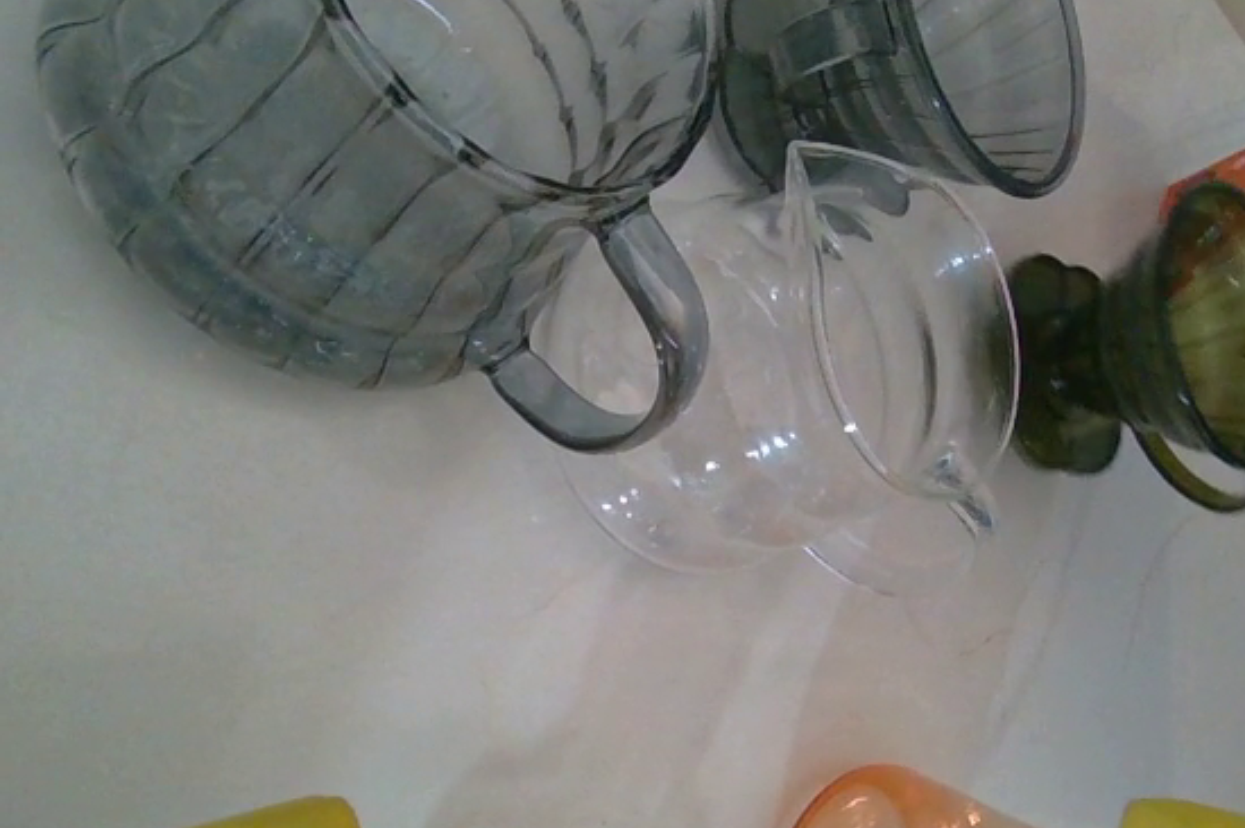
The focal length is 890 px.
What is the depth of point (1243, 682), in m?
0.596
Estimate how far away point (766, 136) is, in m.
0.288
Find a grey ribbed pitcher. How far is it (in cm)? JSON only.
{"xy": [358, 168], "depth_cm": 13.7}
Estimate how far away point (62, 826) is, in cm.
16.5
